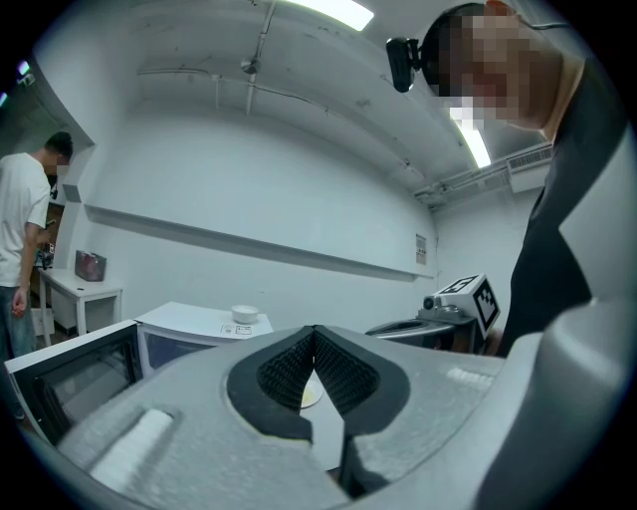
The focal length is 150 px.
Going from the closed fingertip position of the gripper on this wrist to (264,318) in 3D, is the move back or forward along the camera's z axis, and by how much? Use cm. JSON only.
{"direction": "forward", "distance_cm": 48.2}

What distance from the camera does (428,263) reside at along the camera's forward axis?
2702mm

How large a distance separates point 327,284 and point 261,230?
965mm

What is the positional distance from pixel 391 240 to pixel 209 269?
242.2cm

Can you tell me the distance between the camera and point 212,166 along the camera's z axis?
1233 millimetres

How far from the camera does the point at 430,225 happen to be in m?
2.907

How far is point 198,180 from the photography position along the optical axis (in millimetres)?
1173

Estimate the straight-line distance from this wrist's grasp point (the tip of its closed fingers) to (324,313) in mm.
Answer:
1743

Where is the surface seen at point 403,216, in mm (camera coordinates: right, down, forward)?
(1555, -610, 2428)

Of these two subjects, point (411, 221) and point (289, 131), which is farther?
point (411, 221)

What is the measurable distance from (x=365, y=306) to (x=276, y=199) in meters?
1.780

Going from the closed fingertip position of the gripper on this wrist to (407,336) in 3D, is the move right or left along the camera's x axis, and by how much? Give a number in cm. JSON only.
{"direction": "right", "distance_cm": 8.7}

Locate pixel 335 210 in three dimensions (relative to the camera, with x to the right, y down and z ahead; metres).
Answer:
(0.236, -0.493, 1.794)

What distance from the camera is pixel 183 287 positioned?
3.759 ft

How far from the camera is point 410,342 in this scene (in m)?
0.128

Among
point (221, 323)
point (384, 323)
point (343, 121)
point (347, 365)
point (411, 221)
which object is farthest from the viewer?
point (411, 221)

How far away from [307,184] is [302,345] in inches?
70.27

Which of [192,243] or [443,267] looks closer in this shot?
[192,243]

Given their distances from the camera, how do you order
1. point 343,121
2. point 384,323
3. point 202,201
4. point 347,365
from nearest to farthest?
point 347,365, point 202,201, point 343,121, point 384,323

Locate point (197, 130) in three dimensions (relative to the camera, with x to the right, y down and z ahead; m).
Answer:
(-1.351, -1.362, 1.150)

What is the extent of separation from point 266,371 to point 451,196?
13.068 feet

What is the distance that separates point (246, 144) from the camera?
4.566 feet

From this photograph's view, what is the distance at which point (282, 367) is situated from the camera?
0.068m

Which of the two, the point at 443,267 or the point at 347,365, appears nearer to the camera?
the point at 347,365

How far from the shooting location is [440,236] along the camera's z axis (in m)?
2.851

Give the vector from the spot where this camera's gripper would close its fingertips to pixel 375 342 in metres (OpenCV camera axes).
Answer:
(0.027, 0.001, -0.033)

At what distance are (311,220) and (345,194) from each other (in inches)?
25.78
